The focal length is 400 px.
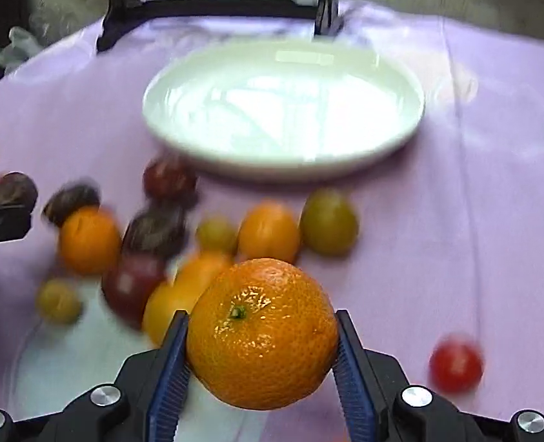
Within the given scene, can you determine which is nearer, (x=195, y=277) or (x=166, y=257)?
(x=195, y=277)

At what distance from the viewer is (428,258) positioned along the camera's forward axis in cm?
24.3

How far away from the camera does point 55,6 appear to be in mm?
1282

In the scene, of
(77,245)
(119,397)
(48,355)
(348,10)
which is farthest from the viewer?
(348,10)

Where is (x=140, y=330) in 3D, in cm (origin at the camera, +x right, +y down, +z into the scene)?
(-7.5, 6.3, 21.4)

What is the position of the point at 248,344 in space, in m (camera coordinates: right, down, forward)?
(-0.005, 0.029, 0.092)

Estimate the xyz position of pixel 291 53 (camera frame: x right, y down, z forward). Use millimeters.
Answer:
(23, -192, 430)

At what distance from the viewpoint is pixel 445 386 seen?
0.171m

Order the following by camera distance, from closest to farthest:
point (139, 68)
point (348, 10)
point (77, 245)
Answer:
1. point (77, 245)
2. point (139, 68)
3. point (348, 10)

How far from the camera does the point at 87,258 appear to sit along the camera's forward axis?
227mm

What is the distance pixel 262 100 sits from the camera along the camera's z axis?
381 millimetres

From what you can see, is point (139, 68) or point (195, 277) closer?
point (195, 277)

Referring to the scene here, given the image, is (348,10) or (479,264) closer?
(479,264)

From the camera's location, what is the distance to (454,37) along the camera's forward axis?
0.484 meters

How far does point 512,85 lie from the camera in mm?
390

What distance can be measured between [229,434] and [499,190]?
26.2 cm

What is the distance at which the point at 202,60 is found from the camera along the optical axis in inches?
16.15

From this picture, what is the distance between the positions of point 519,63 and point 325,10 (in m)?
0.274

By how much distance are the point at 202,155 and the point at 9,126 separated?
296mm

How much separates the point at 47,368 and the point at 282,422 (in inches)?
5.39

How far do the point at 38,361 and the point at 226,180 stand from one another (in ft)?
0.615

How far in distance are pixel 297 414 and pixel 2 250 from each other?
0.817ft

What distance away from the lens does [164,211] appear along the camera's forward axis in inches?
10.00
